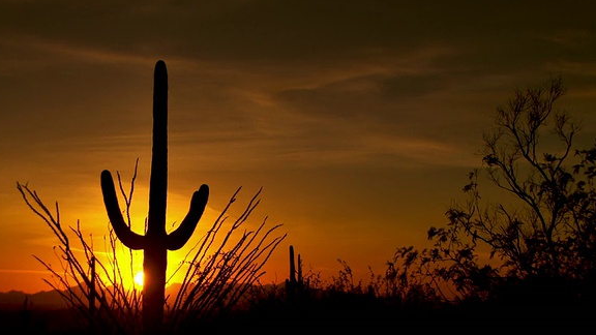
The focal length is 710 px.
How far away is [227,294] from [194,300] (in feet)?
1.00

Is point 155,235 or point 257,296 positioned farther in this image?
point 257,296

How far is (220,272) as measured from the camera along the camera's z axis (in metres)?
6.36

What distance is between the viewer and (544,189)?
61.8 ft

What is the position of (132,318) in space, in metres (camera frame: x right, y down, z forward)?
(-1.48, 1.36, 6.34)

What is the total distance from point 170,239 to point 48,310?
114 feet

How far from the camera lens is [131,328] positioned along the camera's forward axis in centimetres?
630

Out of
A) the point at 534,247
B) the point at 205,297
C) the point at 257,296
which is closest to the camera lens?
the point at 205,297

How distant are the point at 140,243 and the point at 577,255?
12.5 metres

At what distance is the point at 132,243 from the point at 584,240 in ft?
41.2

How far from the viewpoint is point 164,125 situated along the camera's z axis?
23.3ft

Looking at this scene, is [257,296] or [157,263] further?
[257,296]

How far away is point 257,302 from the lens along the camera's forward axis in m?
11.4

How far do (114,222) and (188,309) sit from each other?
42.7 inches

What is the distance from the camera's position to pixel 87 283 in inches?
231

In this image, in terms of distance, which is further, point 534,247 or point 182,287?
point 534,247

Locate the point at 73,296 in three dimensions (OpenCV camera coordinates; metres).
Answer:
(-1.97, 1.13, 6.22)

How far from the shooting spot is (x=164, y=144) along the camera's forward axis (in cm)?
703

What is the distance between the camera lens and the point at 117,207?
670 centimetres

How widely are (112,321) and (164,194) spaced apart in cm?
131

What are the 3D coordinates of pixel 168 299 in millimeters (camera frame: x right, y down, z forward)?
(-1222, 1241, 6660)

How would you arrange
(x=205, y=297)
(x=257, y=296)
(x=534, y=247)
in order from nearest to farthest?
(x=205, y=297) < (x=257, y=296) < (x=534, y=247)

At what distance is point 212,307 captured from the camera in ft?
20.7
